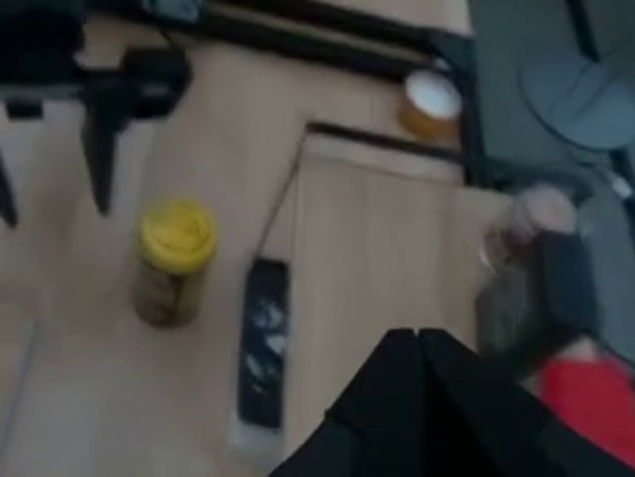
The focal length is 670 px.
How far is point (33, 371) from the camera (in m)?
0.453
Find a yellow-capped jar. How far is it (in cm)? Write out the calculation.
Position in the image: (177, 227)
Edge pixels: (140, 258), (209, 267)
Size in pixels = √((209 − 140)² + (267 − 258)²) = 70 px
Real size ≈ 4.3 cm
Depth = focal length × real size / size in pixels = 670 × 4.3 / 70 = 41.2 cm
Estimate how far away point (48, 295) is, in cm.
48.1
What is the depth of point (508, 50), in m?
2.053
